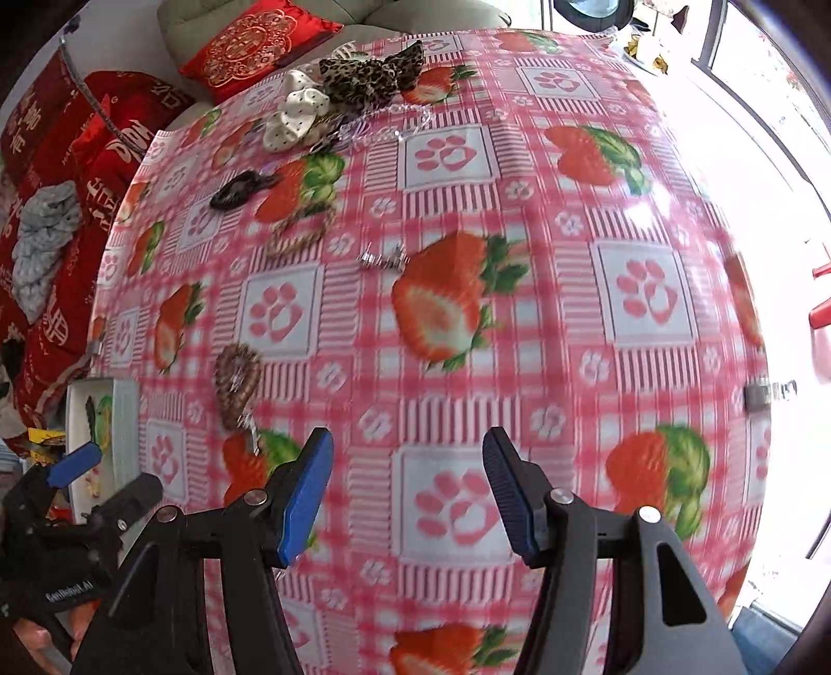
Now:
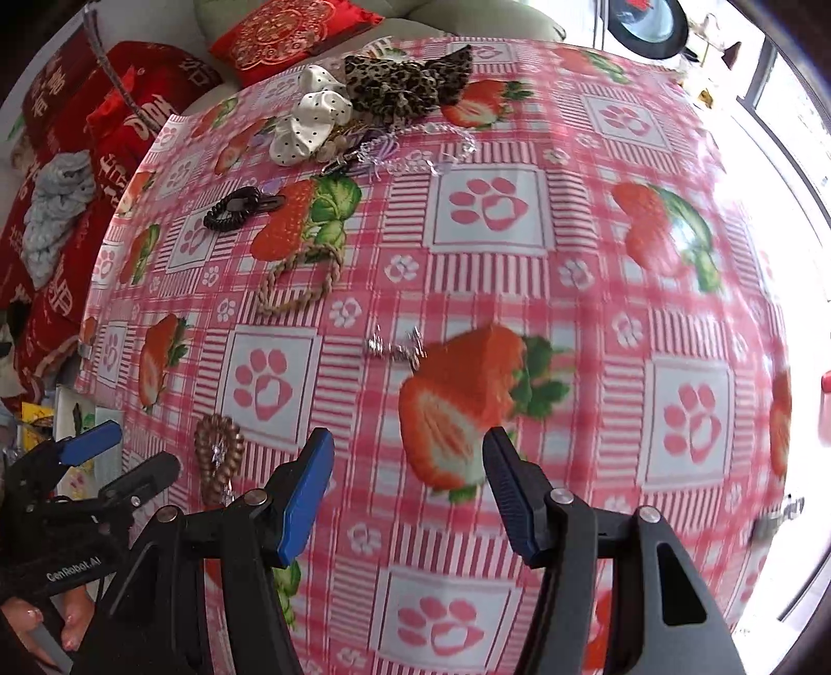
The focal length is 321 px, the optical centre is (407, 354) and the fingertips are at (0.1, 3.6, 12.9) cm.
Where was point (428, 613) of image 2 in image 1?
[444, 493]
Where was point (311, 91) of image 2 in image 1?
[294, 90]
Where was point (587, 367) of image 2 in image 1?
[539, 251]
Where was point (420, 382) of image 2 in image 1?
[407, 282]
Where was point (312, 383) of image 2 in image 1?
[319, 301]
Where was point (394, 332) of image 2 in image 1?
[382, 250]
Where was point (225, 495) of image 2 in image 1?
[244, 420]
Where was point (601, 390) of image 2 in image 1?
[554, 267]
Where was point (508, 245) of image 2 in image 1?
[463, 179]
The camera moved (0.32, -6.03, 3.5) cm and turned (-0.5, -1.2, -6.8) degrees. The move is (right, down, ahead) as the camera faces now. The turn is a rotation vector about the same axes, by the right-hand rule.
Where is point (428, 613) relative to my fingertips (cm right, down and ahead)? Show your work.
Same point in image 1: (444, 493)
Lens distortion: too large to triangulate
Depth by eye ≈ 12.8 cm
Right of the camera ≈ 1.1 cm
Down from the camera ≈ 13.7 cm
From the fingertips = (right, down, depth) - fingertips = (1.1, 13.7, 12.8) - (0.1, 3.6, 12.9) = (1.0, 10.1, -0.1) cm
If I closed now, would that point be between the fingertips? no
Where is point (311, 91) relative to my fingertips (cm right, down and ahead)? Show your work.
Same point in image 1: (294, 90)
Lens distortion: too large to triangulate
Depth by eye ≈ 18.7 cm
Right of the camera ≈ -7.8 cm
Down from the camera ≈ -21.5 cm
From the fingertips = (right, down, depth) - fingertips = (-7.8, -21.5, 18.7) - (0.1, 3.6, 12.9) = (-7.9, -25.1, 5.8) cm
If I closed now, would that point be between the fingertips? no
